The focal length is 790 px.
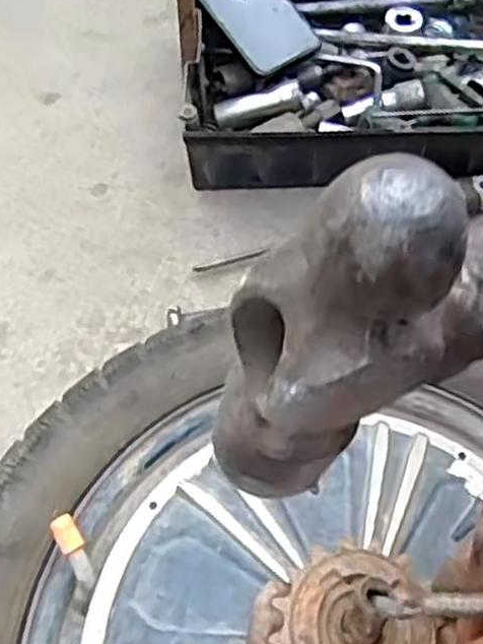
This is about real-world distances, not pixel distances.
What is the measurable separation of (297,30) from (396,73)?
9.5 cm

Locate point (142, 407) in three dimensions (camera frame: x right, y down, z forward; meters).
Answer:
(-0.049, 0.041, 0.406)

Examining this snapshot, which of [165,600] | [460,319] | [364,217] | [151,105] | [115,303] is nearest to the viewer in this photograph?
[364,217]

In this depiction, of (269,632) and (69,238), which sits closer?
(269,632)

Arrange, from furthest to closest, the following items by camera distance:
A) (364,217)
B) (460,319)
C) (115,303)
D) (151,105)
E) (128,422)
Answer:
(151,105) > (115,303) > (128,422) > (460,319) > (364,217)

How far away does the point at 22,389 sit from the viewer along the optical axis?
1.930ft

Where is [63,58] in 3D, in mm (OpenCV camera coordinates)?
(-169, -251, 737)

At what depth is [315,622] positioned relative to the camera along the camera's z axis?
305 mm

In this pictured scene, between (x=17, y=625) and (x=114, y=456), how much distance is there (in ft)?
0.264

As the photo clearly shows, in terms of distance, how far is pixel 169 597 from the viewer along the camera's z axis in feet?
1.125

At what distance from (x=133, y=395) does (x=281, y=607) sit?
136 millimetres

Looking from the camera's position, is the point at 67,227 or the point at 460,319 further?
the point at 67,227

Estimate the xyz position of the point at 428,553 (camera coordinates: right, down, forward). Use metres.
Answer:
(0.082, 0.099, 0.356)

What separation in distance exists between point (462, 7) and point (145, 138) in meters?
0.313

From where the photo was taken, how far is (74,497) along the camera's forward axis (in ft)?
1.256

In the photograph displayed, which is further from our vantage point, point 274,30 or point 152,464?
point 274,30

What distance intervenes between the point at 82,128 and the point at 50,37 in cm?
12.4

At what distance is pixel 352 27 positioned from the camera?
0.708 metres

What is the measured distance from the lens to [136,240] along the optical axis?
2.118 feet

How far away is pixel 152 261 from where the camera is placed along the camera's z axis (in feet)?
2.084

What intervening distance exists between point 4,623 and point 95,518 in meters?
0.056

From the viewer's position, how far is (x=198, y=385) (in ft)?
1.351

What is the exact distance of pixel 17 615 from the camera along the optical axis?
356 millimetres
